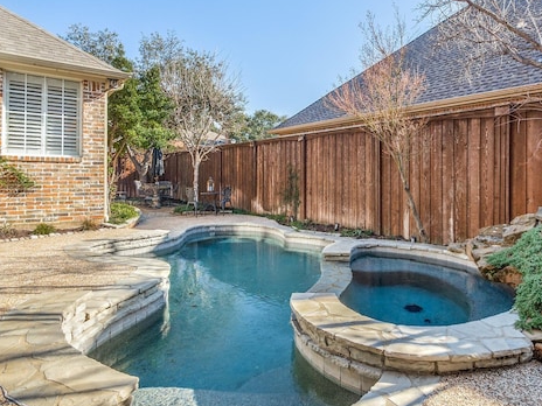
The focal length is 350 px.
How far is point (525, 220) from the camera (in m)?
4.93
